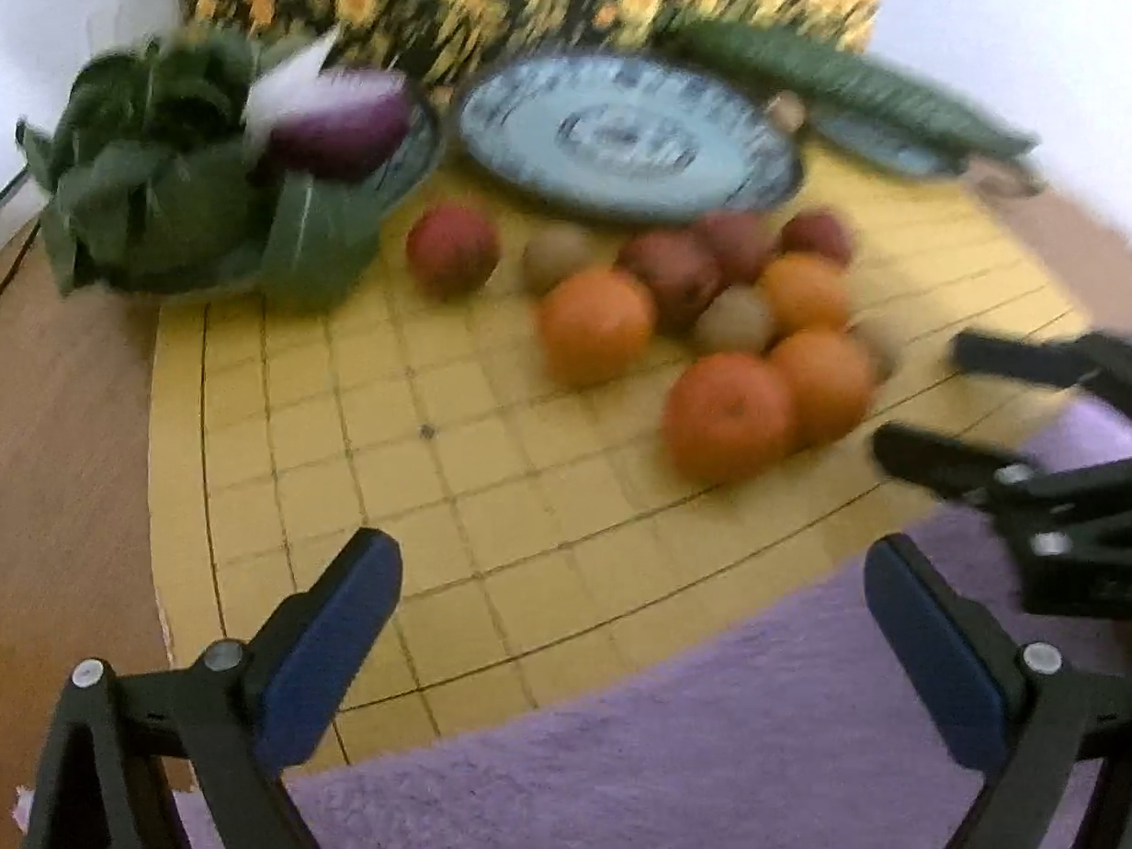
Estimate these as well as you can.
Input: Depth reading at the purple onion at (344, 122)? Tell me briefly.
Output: Looks like 15.7 cm.
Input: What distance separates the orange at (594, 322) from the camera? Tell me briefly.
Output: Roughly 15.3 cm.
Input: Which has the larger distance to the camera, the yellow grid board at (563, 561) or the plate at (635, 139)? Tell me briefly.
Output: The plate.
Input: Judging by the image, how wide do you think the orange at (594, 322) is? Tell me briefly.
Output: 3.4 cm, roughly.
